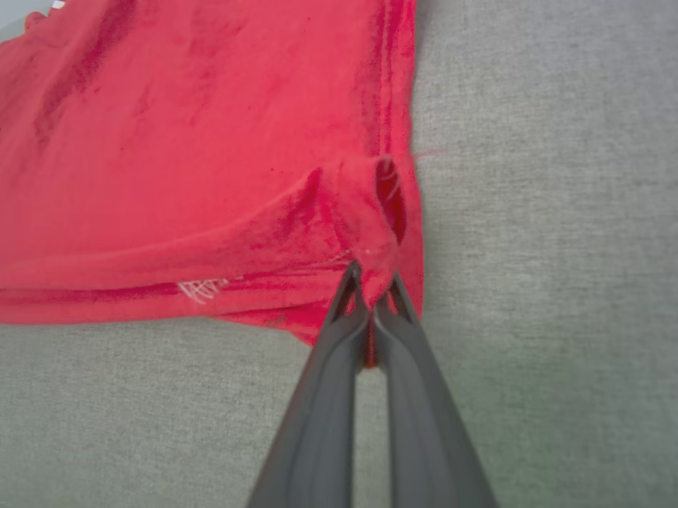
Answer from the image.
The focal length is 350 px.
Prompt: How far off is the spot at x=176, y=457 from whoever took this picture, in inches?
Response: 5.8in

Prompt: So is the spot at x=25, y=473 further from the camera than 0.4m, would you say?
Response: nope

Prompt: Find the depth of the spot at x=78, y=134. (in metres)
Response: 0.227m

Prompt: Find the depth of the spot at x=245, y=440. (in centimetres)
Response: 13.7cm

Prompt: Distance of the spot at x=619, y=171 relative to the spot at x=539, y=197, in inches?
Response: 1.2in

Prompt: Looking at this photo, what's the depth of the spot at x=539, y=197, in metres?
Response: 0.124m

